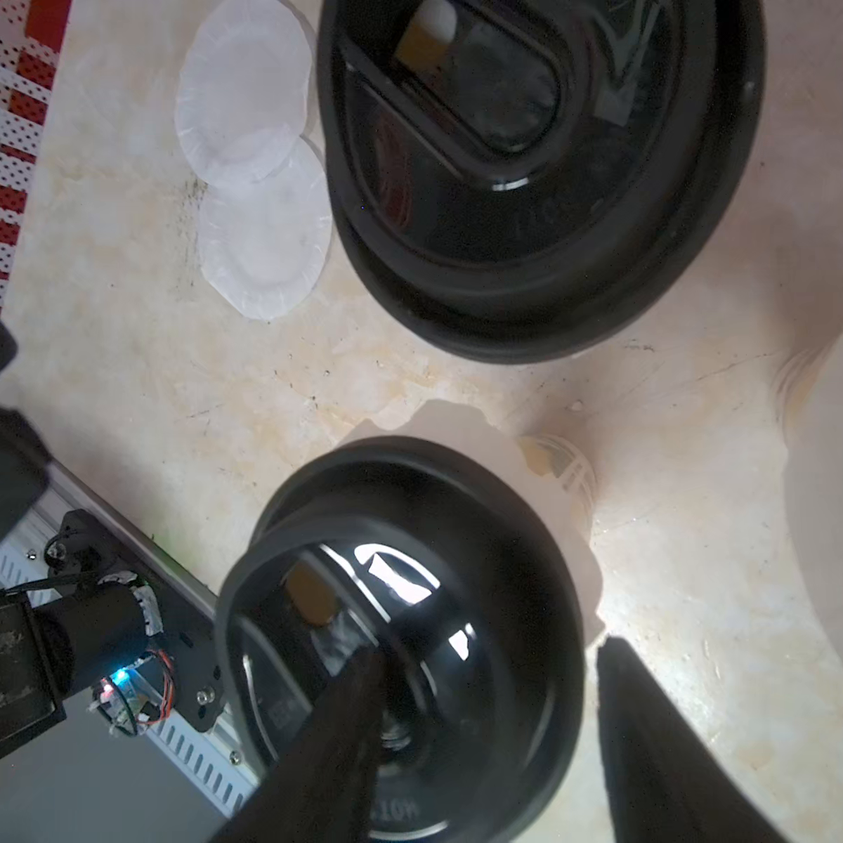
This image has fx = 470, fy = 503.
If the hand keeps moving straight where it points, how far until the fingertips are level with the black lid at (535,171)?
3.0 cm or so.

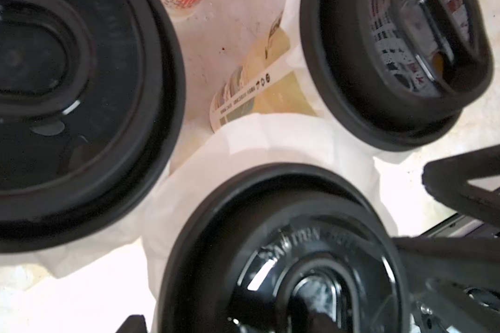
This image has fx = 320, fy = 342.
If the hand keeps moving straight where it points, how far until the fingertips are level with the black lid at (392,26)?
6.1 cm or so.

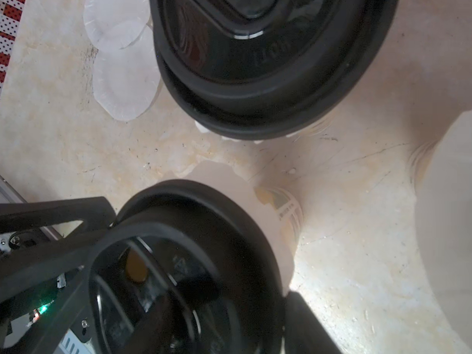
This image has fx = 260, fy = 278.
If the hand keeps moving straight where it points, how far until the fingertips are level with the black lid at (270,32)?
2.6 cm or so.

